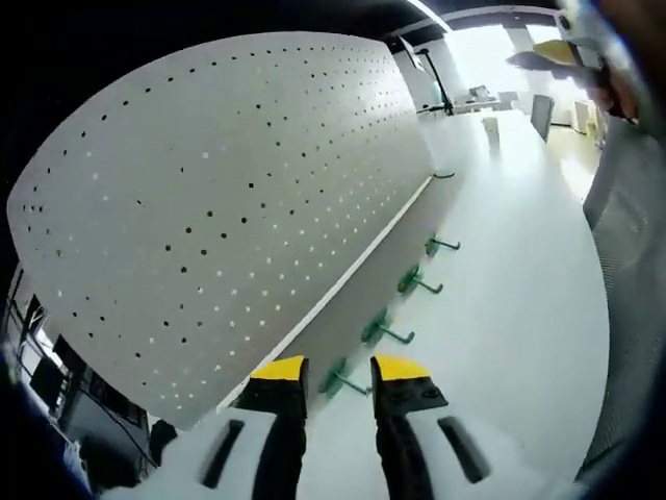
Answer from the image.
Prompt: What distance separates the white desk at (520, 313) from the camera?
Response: 0.153 m

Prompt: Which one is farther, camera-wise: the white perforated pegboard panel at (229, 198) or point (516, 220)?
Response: Point (516, 220)

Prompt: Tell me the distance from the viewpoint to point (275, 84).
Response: 0.195 m

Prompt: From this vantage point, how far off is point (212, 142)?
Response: 0.166 m

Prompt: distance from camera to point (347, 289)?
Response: 0.299 m

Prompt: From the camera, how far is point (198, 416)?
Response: 0.173 m

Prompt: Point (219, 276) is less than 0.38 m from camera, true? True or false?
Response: True

